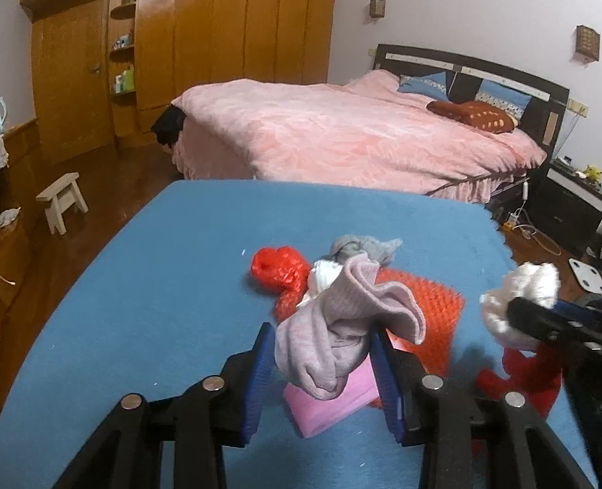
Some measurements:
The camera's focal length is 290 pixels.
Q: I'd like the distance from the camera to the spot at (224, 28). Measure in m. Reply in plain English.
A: I'd estimate 2.24 m.
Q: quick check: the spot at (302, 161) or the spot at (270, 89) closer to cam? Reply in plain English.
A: I'd say the spot at (302, 161).
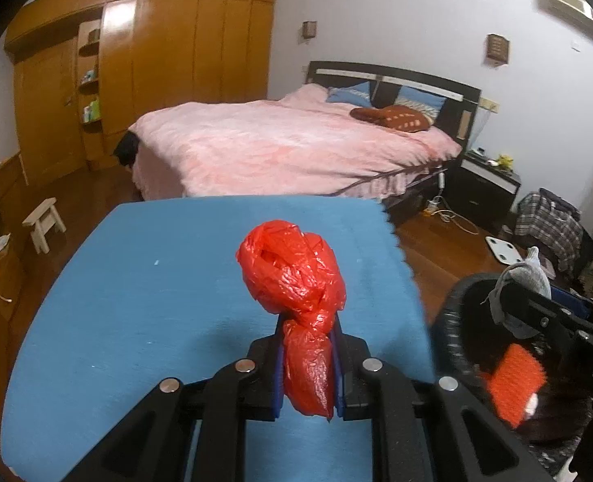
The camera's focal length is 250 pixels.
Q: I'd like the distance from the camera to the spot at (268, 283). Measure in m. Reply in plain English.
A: I'd estimate 0.10 m.
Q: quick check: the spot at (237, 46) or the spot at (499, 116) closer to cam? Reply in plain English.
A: I'd say the spot at (499, 116).
